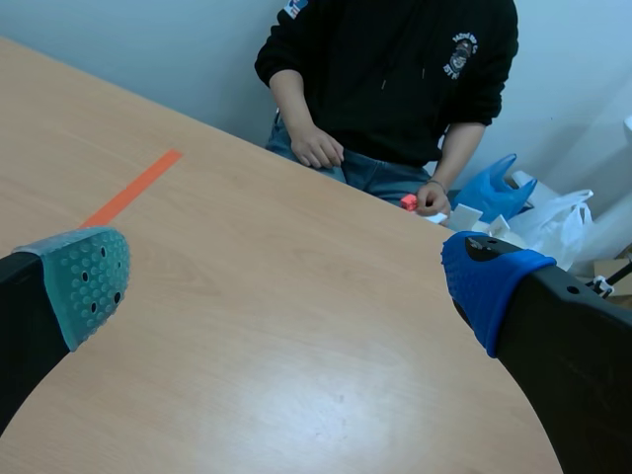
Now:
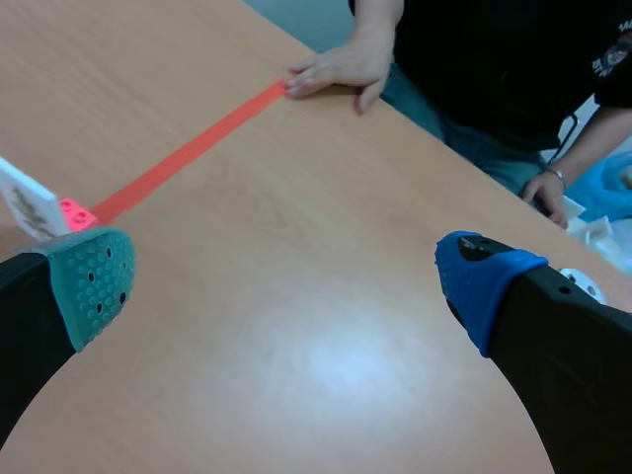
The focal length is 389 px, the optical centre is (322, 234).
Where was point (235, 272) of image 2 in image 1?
[150, 331]
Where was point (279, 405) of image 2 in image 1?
[215, 446]
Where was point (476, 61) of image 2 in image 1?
[348, 105]
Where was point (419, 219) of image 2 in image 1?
[320, 247]
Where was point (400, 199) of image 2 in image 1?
[299, 233]
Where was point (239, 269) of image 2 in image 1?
[154, 327]
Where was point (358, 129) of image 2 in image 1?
[251, 180]
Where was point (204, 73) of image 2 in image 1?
[93, 157]
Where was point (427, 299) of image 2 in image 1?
[340, 314]
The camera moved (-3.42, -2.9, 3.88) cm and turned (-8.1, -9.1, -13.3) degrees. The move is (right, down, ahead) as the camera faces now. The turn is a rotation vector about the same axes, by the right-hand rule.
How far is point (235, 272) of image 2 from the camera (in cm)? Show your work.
In image 1: (150, 331)
Lens distortion: small
Without the rotation = (150, 331) rotated by (8.1, 9.1, 13.3) degrees = (211, 239)
Disparity in y = 239 - 272 = -33 px
Pixels from centre = 239 - 234 = 5 px
Depth = (focal length · move down - pixels from centre · move ahead) / disparity = (389 · (-2.9) - 5 · 3.88) / (-33) = (-1128.1 - 19.4) / (-33) = -1147.5 / (-33) = 34.8 cm
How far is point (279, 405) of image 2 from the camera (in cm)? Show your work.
In image 1: (215, 446)
Lens distortion: small
Without the rotation = (215, 446) rotated by (8.1, 9.1, 13.3) degrees = (248, 353)
Disparity in y = 353 - 405 = -52 px
Pixels from centre = 353 - 234 = 119 px
Depth = (focal length · move down - pixels from centre · move ahead) / disparity = (389 · (-2.9) - 119 · 3.88) / (-52) = (-1128.1 - 461.72) / (-52) = -1589.82 / (-52) = 30.6 cm
